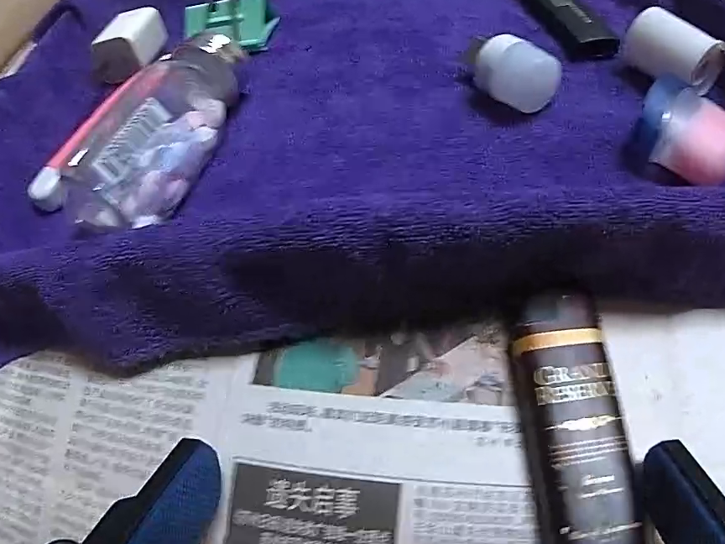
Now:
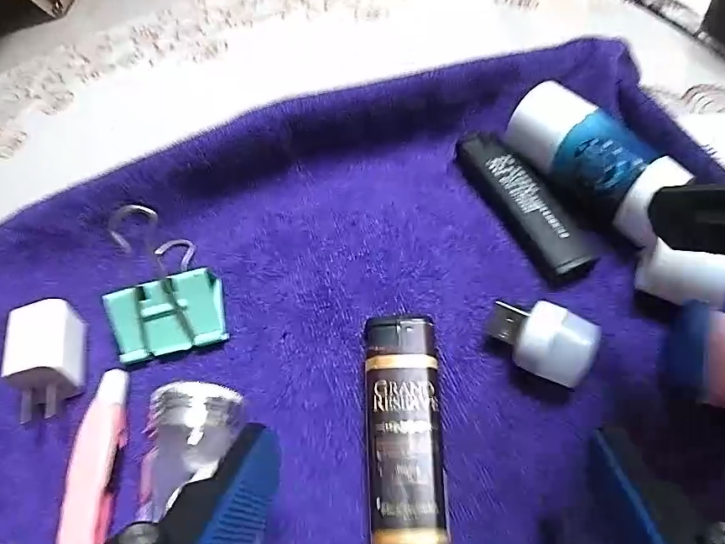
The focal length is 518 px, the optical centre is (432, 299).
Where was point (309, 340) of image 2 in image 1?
[322, 54]
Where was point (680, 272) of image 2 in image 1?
[664, 56]
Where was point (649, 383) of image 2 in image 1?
[610, 141]
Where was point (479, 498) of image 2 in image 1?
[397, 168]
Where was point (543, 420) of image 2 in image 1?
[487, 133]
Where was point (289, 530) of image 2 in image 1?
[232, 159]
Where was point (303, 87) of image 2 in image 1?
out of view
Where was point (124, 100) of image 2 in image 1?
out of view
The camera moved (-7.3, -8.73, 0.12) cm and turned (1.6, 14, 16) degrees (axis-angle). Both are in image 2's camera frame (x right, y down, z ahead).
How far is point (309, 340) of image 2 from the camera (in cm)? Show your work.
Same point in image 1: (322, 54)
Lens distortion: too large to triangulate
Depth ≈ 17.4 cm
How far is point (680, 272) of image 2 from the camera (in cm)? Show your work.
Same point in image 1: (664, 56)
Lens distortion: too large to triangulate
Depth ≈ 17.2 cm
